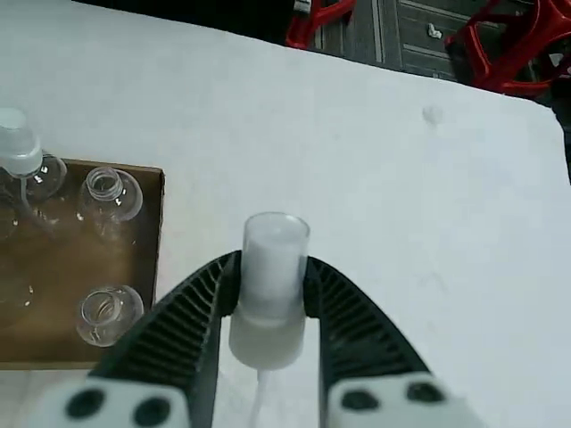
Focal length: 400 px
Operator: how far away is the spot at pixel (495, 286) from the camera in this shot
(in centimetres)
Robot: 44.9 cm
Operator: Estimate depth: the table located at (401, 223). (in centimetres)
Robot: 45.2 cm
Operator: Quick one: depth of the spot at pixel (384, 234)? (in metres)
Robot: 0.441 m
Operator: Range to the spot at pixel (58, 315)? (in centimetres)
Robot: 33.8 cm
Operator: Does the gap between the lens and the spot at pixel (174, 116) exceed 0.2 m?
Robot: yep
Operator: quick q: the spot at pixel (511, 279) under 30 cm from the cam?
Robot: nope
